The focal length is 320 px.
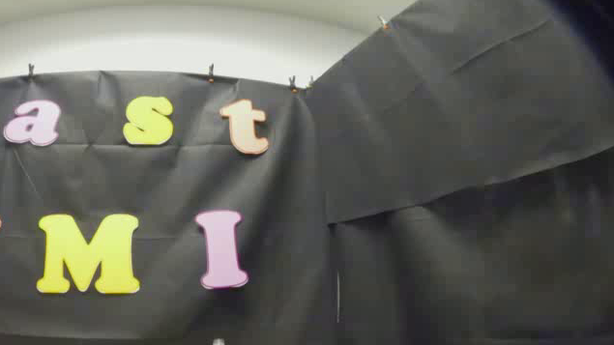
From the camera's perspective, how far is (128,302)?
0.786m

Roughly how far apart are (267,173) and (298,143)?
26.7cm

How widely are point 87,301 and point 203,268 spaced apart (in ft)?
1.387

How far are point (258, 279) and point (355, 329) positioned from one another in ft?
1.354

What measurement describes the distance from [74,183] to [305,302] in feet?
3.238

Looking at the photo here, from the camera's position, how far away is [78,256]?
773 millimetres

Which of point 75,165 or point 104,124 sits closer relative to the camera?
point 75,165

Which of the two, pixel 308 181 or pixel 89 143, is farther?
pixel 308 181

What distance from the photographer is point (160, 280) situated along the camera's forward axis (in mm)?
876

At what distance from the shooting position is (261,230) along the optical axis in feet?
3.743

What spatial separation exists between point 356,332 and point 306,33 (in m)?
2.653

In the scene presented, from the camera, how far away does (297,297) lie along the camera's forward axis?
105.0cm

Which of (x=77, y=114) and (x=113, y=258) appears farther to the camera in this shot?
(x=77, y=114)

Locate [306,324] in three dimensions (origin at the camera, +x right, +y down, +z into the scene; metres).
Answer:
(0.033, 0.607, 1.011)

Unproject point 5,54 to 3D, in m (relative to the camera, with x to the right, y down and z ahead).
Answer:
(-1.945, -1.198, 1.313)

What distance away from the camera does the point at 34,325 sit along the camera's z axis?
1.877 feet

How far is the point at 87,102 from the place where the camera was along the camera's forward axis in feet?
3.447

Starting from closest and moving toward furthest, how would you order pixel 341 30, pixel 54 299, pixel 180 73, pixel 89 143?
pixel 54 299
pixel 89 143
pixel 180 73
pixel 341 30

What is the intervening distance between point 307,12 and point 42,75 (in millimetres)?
2617

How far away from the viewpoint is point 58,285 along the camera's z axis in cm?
68.6

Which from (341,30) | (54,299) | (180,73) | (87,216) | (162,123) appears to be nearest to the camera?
(54,299)

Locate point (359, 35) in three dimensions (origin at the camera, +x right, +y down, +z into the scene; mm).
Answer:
(703, -1647, 2997)

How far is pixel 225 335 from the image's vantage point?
886 mm
